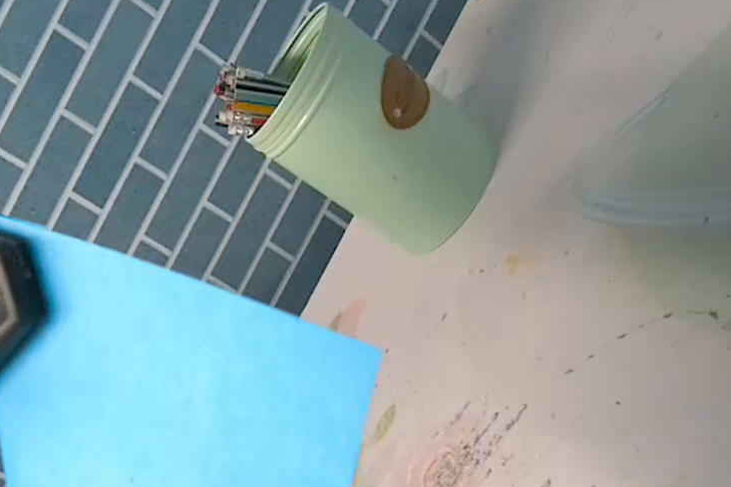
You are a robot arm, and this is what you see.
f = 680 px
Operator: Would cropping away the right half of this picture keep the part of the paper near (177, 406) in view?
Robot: yes
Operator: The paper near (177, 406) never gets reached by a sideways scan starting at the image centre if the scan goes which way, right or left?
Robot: right
